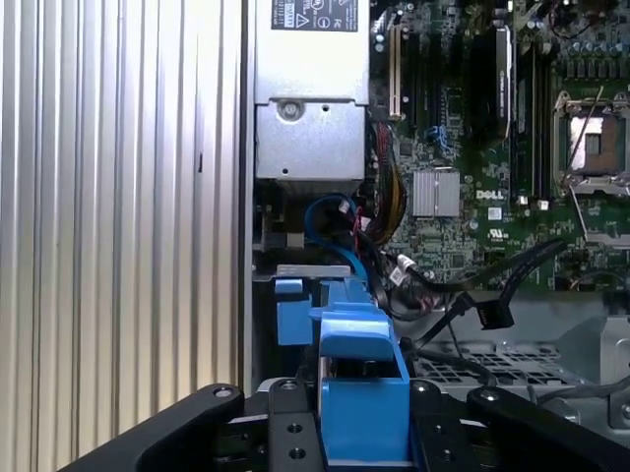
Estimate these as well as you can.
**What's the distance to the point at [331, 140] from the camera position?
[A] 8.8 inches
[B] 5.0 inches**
[A]

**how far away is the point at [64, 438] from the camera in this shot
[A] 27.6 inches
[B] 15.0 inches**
[B]

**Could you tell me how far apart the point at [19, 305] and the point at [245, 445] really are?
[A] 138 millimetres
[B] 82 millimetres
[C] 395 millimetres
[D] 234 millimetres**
[C]

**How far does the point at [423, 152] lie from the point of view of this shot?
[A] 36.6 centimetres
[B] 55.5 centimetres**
[A]

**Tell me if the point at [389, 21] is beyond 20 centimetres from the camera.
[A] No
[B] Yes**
[B]

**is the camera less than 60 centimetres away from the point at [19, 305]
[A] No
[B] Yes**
[B]

